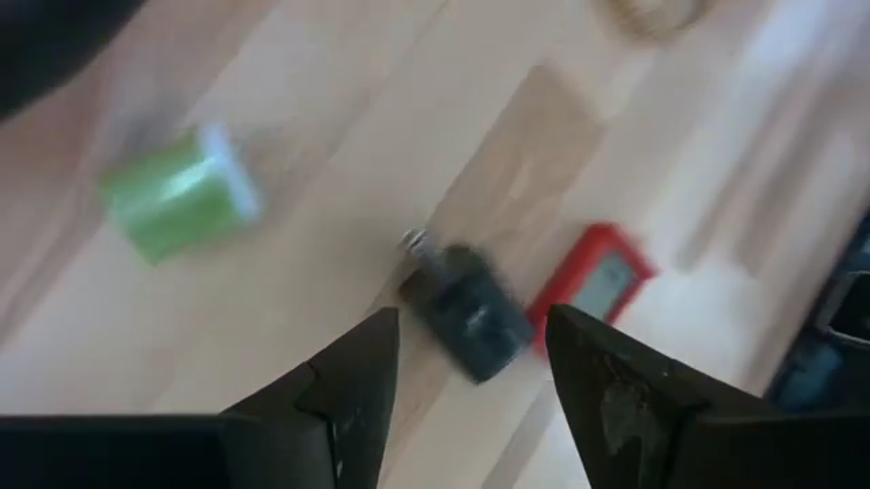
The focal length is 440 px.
Estimate the distance from the camera to the black charger at pixel (469, 319). Give it in cm. Digits only. 14.8
aim check on the flat red case at pixel (592, 279), tolerance 2.9 cm
(Y/N) N
how far left or right do the fingers have to go to be in line with the green plug at pixel (177, 197)
Give it in cm. left by 7.9
